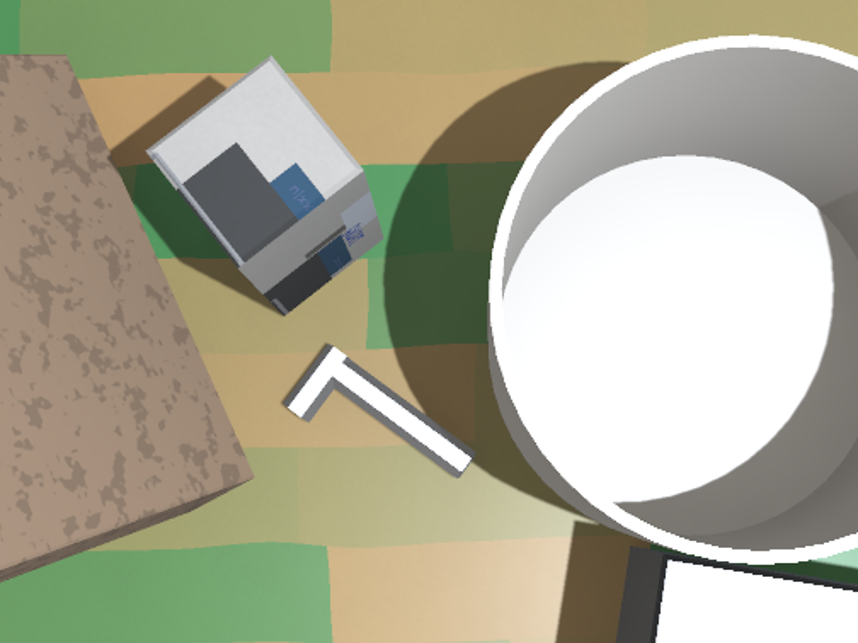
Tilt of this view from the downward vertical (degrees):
7 deg
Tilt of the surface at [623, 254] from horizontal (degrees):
0 deg
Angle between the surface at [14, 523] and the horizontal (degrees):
55 deg
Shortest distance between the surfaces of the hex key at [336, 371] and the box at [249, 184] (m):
0.009 m
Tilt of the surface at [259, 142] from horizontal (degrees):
0 deg
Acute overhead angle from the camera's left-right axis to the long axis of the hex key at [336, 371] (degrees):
37 deg
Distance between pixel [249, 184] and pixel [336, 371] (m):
0.063 m
